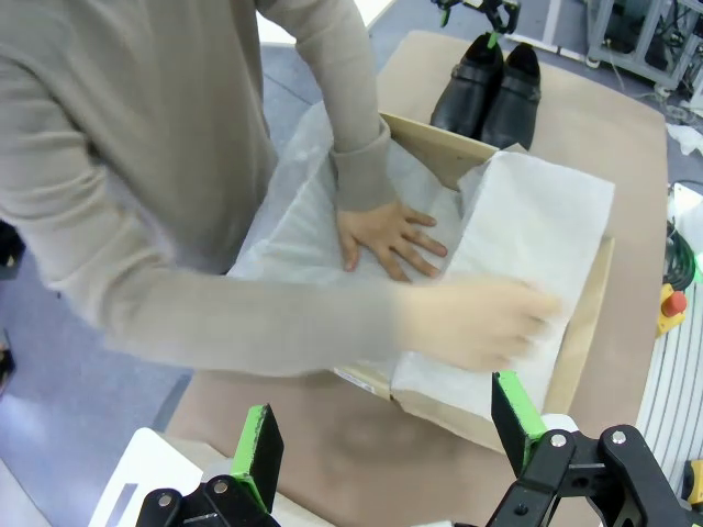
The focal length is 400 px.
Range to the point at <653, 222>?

21.2 inches

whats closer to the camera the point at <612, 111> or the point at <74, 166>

the point at <74, 166>

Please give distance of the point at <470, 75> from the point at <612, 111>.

12.8 inches

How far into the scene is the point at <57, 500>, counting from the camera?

53.8 inches

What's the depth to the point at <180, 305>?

12.7 inches

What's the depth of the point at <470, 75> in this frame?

23.3 inches

